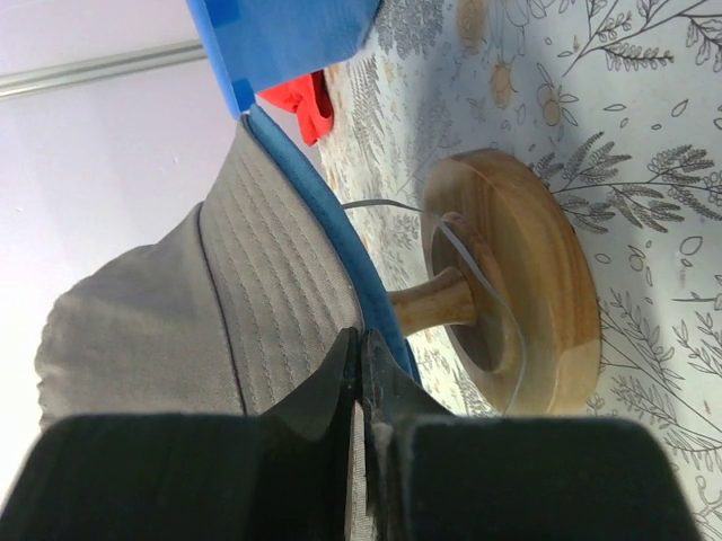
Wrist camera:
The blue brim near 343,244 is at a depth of 16.2 cm.
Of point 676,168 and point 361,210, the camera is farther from point 361,210.
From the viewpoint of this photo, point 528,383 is 21.1 cm away.
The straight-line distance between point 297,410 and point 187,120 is 94.3 cm.
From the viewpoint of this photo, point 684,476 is 16.1 cm away.
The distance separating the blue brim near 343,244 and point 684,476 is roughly 15.2 cm.
